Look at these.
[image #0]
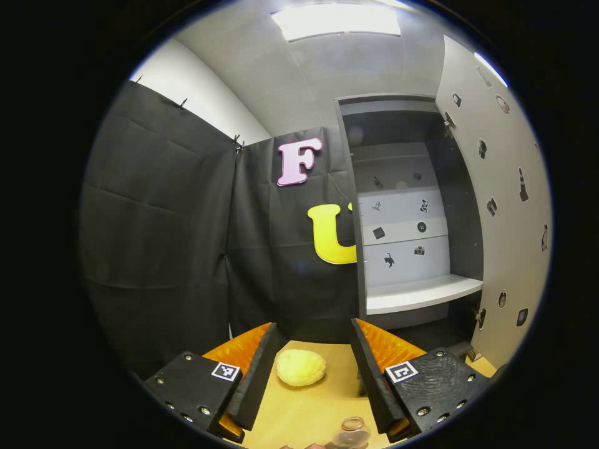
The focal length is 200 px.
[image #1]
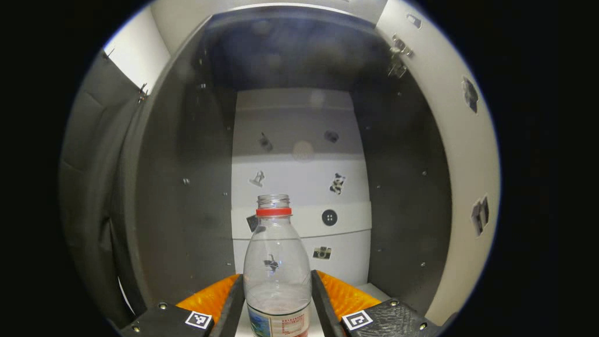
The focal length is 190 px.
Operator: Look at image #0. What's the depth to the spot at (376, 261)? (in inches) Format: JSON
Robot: {"value_in": 27.2}
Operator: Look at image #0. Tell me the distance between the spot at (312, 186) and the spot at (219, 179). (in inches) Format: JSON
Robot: {"value_in": 23.8}
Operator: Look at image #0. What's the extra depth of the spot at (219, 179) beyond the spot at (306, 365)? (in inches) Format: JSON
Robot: {"value_in": 27.7}
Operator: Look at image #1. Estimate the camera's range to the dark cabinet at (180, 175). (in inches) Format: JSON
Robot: {"value_in": 8.6}
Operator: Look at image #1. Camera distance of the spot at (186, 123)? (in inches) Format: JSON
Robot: {"value_in": 9.5}
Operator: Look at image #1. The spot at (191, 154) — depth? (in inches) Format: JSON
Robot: {"value_in": 10.1}
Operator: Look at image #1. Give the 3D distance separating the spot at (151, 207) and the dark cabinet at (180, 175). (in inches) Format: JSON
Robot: {"value_in": 3.2}
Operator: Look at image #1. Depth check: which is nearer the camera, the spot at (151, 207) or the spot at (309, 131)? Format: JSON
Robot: {"value": "spot at (151, 207)"}
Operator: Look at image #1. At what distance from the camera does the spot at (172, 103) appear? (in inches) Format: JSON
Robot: {"value_in": 7.6}
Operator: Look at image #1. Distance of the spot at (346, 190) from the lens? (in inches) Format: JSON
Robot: {"value_in": 19.2}
